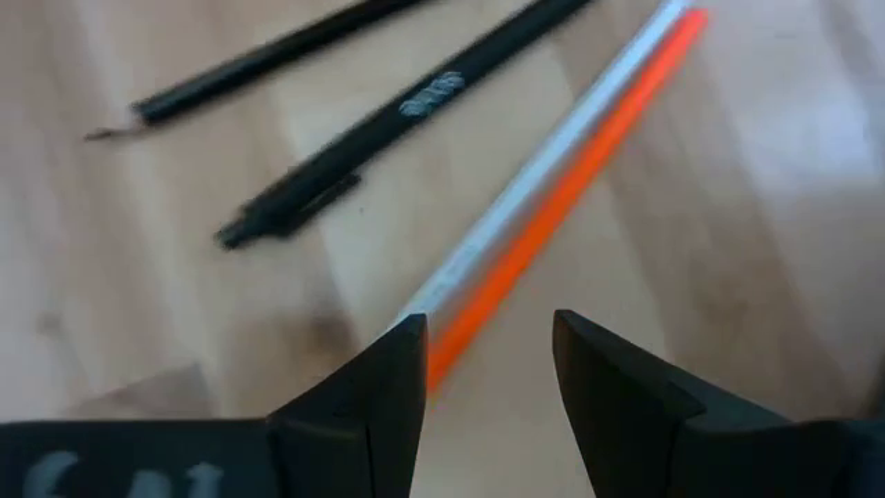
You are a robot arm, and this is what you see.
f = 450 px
Which side edge of the image does the thin dark pencil seen at (264, 62) manage to be nearer to than the orange-red pencil seen at (588, 144), right or left?
a) left
b) right
a)
If the thin dark pencil seen at (264, 62) and the white stick seen at (533, 172) exchange spots in this image, where does the white stick seen at (533, 172) sit relative to the thin dark pencil seen at (264, 62), left or right?
a) right
b) left
b)
A vertical partition drawn in the image halfway between the orange-red pencil seen at (588, 144) and the black pen seen at (403, 111) splits the picture in two. Which part holds the orange-red pencil seen at (588, 144): left or right?
a) right
b) left
a)
Trimming the picture strip by strip from its top, does the thin dark pencil seen at (264, 62) survive longer than the orange-red pencil seen at (588, 144)?
a) no
b) yes
a)
